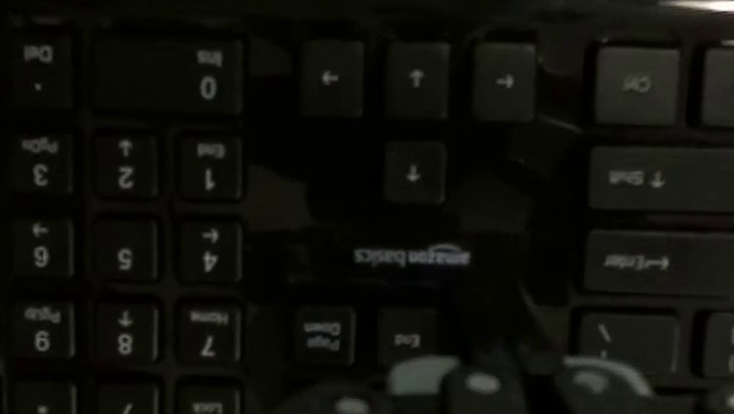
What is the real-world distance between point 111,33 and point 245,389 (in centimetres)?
8.6

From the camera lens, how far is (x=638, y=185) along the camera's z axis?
0.213 m

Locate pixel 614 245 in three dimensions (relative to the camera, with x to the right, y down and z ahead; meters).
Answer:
(0.055, 0.009, 0.214)

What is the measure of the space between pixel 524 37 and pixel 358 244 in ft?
0.191

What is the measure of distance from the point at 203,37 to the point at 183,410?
0.279 ft

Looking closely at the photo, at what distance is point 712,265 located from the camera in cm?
21.6

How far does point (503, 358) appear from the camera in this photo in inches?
5.53

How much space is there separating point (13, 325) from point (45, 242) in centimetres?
2.1

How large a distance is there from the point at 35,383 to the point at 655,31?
16.1cm

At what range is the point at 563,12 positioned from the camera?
0.689 ft

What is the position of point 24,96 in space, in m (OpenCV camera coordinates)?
(-0.076, -0.024, 0.204)

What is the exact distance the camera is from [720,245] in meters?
0.216

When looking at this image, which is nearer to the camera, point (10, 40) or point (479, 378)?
point (479, 378)

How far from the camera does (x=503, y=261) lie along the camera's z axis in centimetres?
21.5

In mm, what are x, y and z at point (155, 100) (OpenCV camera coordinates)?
(-47, -23, 205)

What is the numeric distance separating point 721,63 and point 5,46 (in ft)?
0.517

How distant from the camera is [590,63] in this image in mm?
210

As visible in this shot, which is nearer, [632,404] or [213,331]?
[632,404]

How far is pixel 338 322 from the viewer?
0.698 ft

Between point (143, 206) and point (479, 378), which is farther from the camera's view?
point (143, 206)

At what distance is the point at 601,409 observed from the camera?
122 mm
